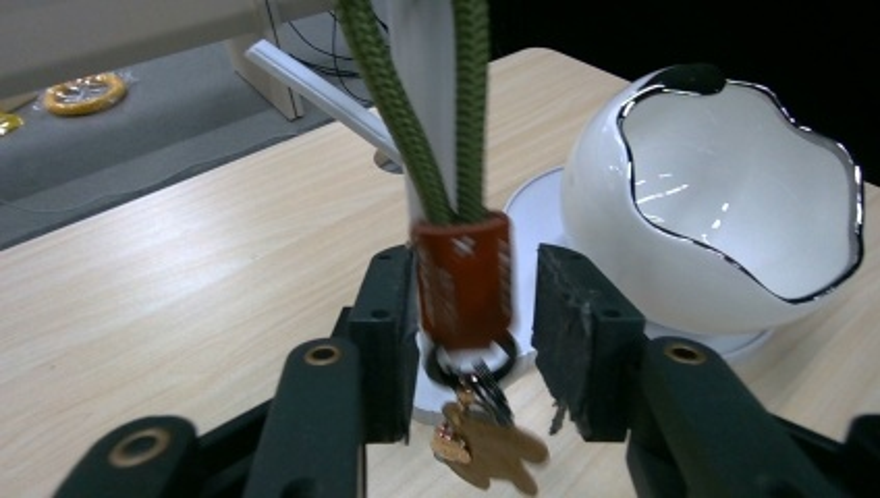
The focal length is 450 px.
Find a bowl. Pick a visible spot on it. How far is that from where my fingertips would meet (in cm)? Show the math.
Where the fingertips would meet: pixel (478, 279), depth: about 11.4 cm
Bowl: pixel (712, 194), depth: about 26.0 cm
Ahead = object depth - fingertip depth = 26.0 - 11.4 = 14.6 cm
Right of the fingertips: about 14.9 cm
Down from the fingertips: about -4.0 cm
Distance = sqrt(ahead^2 + right^2 + down^2) = sqrt(14.6^2 + 14.9^2 + (-4.0)^2) = 21.2 cm
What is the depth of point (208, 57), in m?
1.888
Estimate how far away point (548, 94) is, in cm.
43.8
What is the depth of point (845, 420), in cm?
22.0
